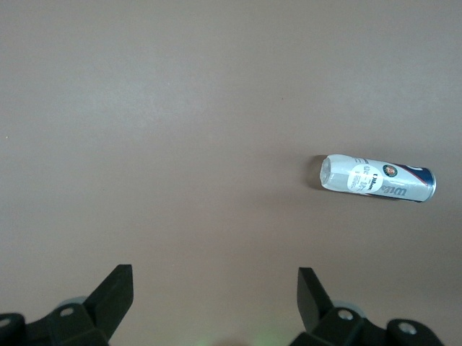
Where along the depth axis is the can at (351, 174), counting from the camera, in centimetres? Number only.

54.6

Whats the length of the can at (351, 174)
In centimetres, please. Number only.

22.7

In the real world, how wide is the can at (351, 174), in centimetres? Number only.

6.8

